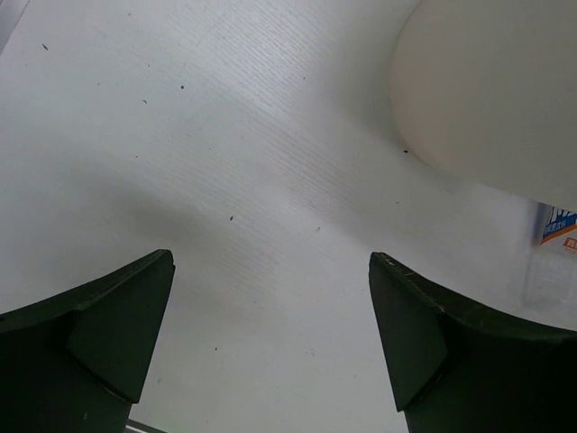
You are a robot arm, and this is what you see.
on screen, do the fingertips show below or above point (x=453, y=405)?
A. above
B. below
A
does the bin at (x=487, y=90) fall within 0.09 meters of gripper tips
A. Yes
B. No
B
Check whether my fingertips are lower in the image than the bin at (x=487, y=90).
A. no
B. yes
B
